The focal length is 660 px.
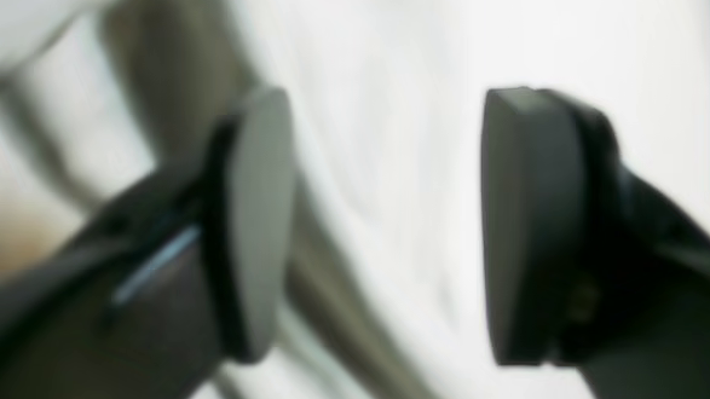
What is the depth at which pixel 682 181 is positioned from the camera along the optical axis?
1.709 feet

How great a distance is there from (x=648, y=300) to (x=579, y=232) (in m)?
0.012

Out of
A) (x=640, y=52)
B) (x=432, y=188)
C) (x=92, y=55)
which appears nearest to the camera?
(x=92, y=55)

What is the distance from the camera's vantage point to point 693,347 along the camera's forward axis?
0.071 metres

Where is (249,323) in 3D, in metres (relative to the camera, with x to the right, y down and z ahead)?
(-0.015, 0.018, 0.100)

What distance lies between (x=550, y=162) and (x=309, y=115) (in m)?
0.139

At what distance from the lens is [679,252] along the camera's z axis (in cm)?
7.6

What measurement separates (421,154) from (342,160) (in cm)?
4.5

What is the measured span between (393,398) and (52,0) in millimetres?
171

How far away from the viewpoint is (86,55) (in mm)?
164

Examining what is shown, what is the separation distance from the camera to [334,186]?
22.7cm

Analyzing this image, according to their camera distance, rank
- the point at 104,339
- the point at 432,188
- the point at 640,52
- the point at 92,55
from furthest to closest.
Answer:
the point at 640,52 → the point at 432,188 → the point at 92,55 → the point at 104,339

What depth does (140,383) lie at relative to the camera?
83 millimetres

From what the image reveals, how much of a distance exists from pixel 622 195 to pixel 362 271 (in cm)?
15.6

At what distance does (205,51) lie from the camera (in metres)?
0.188

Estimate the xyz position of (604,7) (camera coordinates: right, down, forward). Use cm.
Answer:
(15.4, -11.9, 39.2)

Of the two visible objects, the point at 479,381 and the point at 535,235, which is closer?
the point at 535,235

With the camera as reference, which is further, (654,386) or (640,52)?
(640,52)

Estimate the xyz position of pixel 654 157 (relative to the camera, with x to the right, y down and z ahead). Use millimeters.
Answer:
(220, -31, 467)

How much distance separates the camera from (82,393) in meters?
0.072

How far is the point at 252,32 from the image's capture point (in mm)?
200

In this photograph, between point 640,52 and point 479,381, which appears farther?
point 640,52
